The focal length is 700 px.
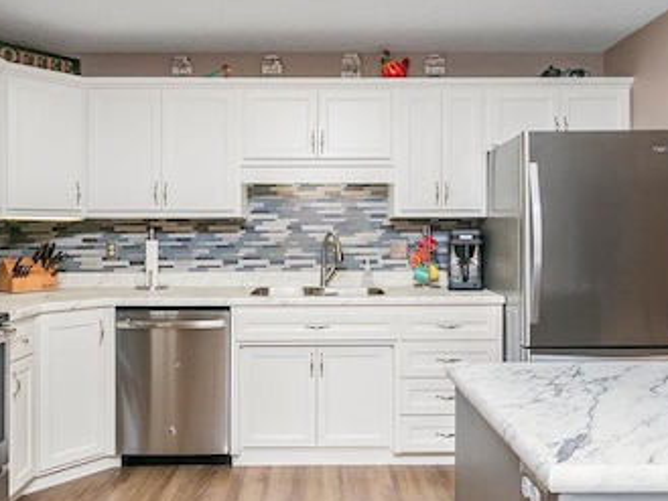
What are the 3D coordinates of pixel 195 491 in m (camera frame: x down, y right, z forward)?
(1.20, -0.68, 3.37)

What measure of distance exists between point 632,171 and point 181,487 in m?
2.75

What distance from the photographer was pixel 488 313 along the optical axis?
388 centimetres

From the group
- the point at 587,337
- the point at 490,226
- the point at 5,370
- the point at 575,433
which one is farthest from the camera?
the point at 490,226

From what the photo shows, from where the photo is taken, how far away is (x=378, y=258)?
14.8ft

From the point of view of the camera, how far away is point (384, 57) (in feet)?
14.5

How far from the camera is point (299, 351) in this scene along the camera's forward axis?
12.5 feet

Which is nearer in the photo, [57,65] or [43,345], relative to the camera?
[43,345]

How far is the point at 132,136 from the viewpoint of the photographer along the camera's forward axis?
13.7 ft

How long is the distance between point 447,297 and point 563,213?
753 millimetres

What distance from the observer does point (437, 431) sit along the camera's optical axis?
3837 mm

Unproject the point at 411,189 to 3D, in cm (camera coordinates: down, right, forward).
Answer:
(-35, 46, 427)

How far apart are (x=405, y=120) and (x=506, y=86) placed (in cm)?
63

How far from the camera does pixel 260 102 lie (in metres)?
4.23

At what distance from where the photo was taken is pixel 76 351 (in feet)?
11.7

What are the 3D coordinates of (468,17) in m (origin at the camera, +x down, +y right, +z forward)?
(-1.24, 0.71, 3.92)

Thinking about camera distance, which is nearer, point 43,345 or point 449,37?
point 43,345

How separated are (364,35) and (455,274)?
4.90 ft

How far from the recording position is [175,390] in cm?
374

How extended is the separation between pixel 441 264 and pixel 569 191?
114 cm

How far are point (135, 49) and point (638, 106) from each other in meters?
3.02

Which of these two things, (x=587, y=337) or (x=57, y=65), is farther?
(x=57, y=65)

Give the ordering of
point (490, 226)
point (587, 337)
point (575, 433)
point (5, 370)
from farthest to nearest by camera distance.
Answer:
point (490, 226), point (587, 337), point (5, 370), point (575, 433)
